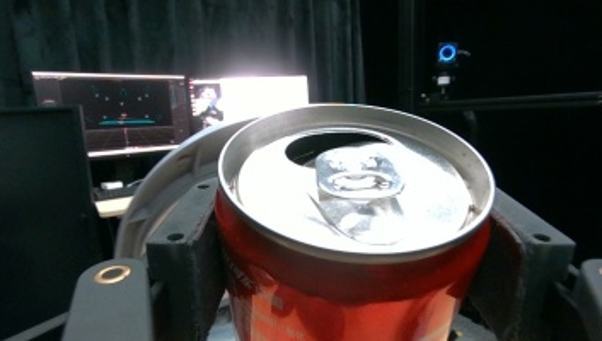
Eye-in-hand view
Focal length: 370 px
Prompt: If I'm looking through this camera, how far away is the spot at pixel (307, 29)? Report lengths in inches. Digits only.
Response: 100.3

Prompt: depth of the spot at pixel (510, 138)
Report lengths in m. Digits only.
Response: 1.323

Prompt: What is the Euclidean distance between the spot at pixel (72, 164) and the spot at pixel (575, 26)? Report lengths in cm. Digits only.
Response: 183.1

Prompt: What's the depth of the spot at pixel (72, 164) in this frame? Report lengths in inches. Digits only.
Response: 54.3

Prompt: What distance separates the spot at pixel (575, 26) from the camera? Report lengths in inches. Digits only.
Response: 48.7

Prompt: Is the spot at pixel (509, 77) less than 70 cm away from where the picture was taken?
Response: nope

